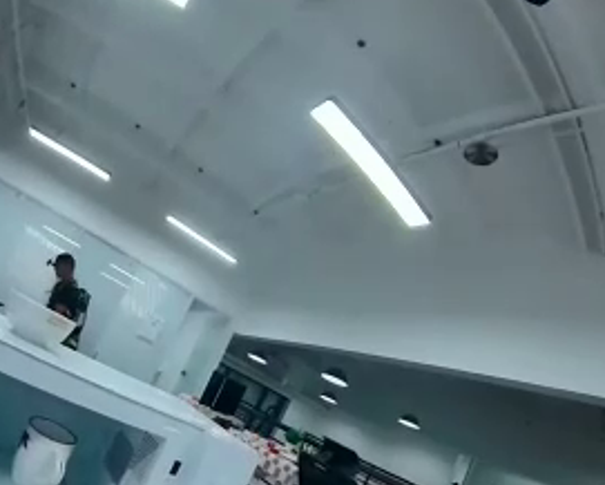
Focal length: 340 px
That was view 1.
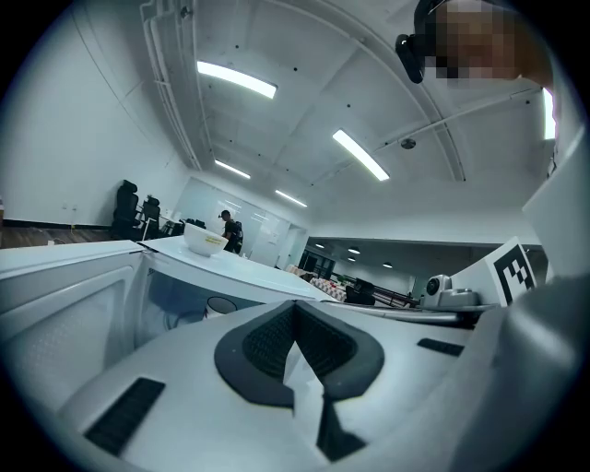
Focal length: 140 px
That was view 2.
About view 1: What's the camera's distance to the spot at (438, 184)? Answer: ~339 centimeters
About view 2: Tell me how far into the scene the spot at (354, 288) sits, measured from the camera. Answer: ~184 centimeters
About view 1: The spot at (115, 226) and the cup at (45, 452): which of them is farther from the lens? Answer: the spot at (115, 226)
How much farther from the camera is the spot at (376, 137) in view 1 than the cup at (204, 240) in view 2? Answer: 310 centimeters
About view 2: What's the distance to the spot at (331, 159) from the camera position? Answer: ~333 centimeters
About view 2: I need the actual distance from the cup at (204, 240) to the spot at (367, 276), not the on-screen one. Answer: ~743 centimeters
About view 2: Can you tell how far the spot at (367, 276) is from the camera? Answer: ~627 centimeters
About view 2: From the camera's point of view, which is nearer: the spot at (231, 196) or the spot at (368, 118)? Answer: the spot at (368, 118)
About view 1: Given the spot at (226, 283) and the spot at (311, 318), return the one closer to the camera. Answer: the spot at (311, 318)
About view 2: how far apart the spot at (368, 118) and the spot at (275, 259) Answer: ~493 centimeters
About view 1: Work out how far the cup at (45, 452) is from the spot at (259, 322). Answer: ~493 centimeters
